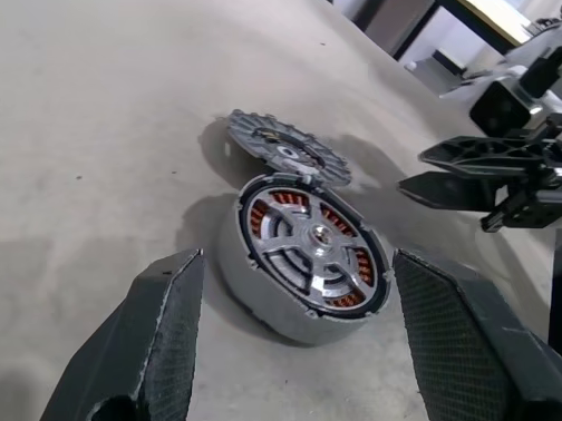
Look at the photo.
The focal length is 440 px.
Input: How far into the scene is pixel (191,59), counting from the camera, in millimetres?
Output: 270
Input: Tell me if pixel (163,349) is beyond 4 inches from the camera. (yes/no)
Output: no
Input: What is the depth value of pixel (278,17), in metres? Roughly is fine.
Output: 0.40
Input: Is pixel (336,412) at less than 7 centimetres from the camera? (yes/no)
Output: no
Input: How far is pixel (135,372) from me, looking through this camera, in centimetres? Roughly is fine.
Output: 6
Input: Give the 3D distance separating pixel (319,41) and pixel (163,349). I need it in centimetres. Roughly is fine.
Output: 39
